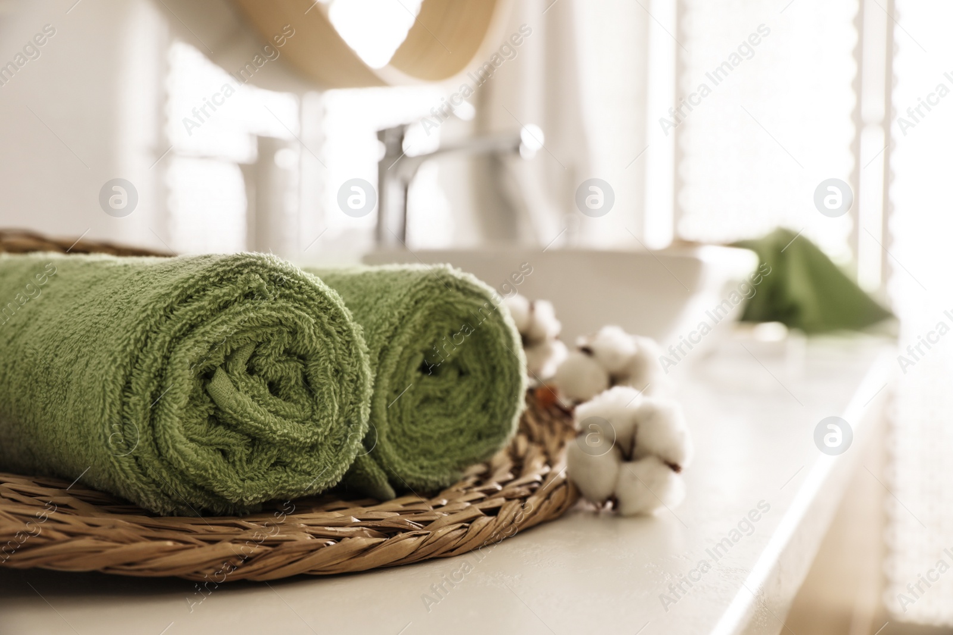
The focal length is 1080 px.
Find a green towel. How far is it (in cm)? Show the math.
Position in the image: (431, 373)
Opposite edges: (423, 266), (438, 487)
Size in pixels = √((438 − 423)² + (487 − 266)²) = 222 px
True size ≈ 12.0 cm
Distance = focal length × true size ÷ size in pixels = 1080 × 12.0 ÷ 222 = 58.4 cm
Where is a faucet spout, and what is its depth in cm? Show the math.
Position in the image: (408, 168)
Opposite edges: (377, 198), (536, 125)
Size in pixels = √((536 − 377)² + (198 − 125)²) = 175 px
True size ≈ 17.2 cm
Distance = focal length × true size ÷ size in pixels = 1080 × 17.2 ÷ 175 = 106.1 cm
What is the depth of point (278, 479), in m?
0.510
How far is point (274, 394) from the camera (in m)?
0.516
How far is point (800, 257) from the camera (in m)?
1.375
